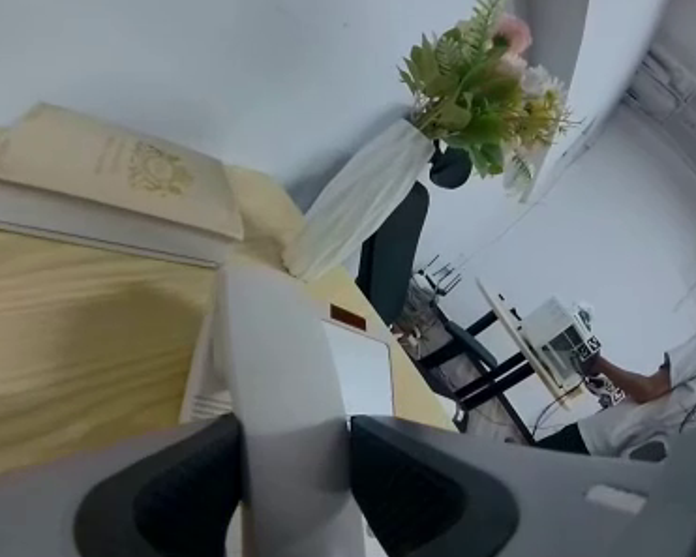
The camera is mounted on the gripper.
Distance of point (531, 269) from the lens in millimeters? ~2867 mm
Distance of point (505, 203) from the lens in millimeters? ~2727 mm
Distance of point (520, 254) from the lens in millimeters? ~2913 mm
Distance of point (220, 259) from the lens in millimeters? ~253 mm
Distance of point (319, 179) from the lens in millimeters? ~634 mm
